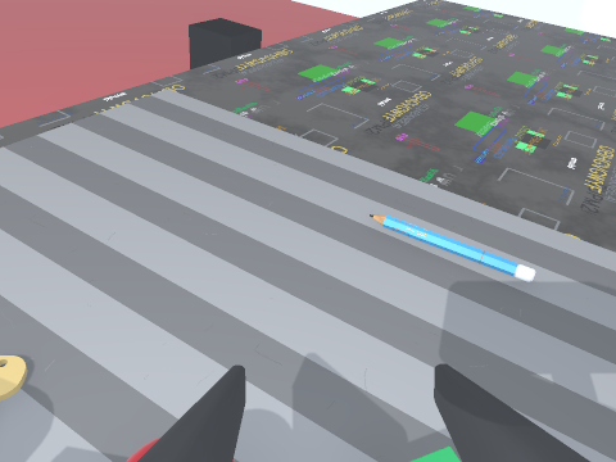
far object the spot at pixel [184, 173] vs the pencil at [457, 248] - the spot at pixel [184, 173]
the spot at pixel [612, 41] camera depth - 31.5in
farther one between the spot at pixel [494, 104] and the spot at pixel [492, 383] - the spot at pixel [494, 104]
camera depth of the spot at pixel [176, 213] - 11.8in
sensor-to-spot at pixel [395, 365] distance - 8.8in
viewer distance to the spot at pixel [483, 336] - 9.6in
